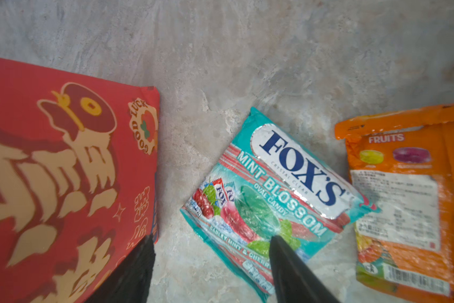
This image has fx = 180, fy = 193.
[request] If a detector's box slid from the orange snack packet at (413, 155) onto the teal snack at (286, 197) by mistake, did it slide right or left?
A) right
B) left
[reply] B) left
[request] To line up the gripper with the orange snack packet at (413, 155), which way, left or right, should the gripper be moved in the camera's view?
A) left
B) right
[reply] B) right
